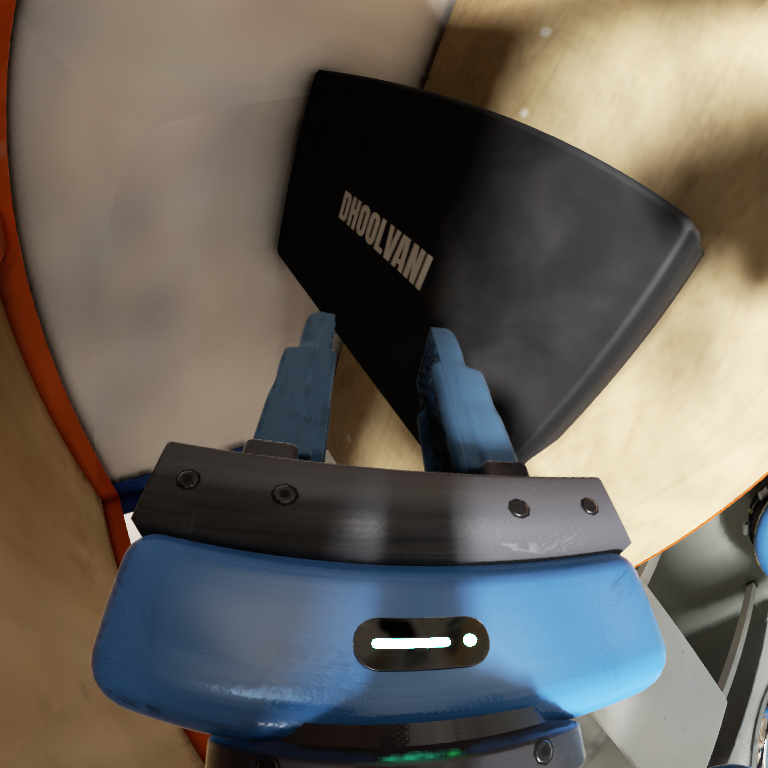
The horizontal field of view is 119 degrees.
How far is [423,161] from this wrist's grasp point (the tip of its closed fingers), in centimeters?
11.9

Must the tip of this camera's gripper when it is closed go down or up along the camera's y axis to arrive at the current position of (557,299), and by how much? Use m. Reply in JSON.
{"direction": "up", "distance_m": 0.022}

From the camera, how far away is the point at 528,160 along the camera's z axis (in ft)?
0.45

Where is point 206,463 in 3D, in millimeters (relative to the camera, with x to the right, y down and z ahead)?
(-32, 14, 61)

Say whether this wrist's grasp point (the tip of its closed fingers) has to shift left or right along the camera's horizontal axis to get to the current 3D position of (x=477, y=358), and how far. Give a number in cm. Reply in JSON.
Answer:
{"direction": "right", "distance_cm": 5.2}

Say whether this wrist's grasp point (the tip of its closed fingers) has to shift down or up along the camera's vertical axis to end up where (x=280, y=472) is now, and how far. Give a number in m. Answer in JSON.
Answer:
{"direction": "down", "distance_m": 0.030}

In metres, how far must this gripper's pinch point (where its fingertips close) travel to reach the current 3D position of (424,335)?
0.07

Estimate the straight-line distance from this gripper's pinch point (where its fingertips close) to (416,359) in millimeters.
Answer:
81

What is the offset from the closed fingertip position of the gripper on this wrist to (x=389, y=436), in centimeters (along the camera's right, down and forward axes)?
(1.0, 8.5, 34.2)

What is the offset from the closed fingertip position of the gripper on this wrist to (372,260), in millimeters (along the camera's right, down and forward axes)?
(-5, -70, 91)

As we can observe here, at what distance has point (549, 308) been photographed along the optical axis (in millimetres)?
150

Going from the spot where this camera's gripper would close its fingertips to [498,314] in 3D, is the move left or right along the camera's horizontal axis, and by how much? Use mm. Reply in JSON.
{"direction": "right", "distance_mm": 58}

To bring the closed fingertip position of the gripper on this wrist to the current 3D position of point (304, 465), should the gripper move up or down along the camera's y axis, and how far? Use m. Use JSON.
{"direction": "down", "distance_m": 0.029}

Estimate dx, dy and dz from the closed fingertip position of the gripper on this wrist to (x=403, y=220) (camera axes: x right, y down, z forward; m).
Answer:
(0.014, -0.085, 0.057)

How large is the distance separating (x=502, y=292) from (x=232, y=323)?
34.0cm

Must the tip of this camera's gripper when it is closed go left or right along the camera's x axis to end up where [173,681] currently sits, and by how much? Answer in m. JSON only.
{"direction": "left", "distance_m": 0.024}

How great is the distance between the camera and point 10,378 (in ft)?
0.69

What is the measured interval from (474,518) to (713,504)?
0.838 ft

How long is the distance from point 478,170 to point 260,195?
9.58 inches

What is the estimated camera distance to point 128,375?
365mm
